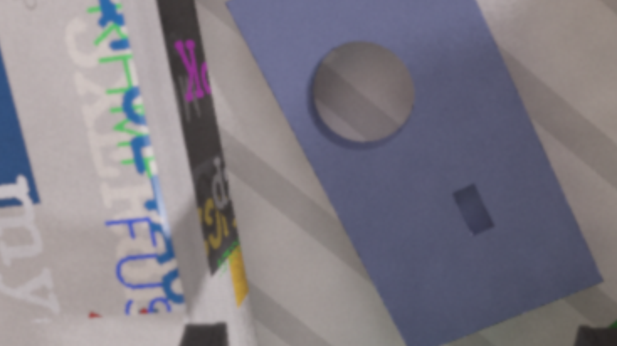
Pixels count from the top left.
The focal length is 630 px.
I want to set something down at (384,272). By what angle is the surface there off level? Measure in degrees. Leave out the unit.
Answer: 0
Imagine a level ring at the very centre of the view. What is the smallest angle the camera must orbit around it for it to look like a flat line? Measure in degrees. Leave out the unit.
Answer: 73
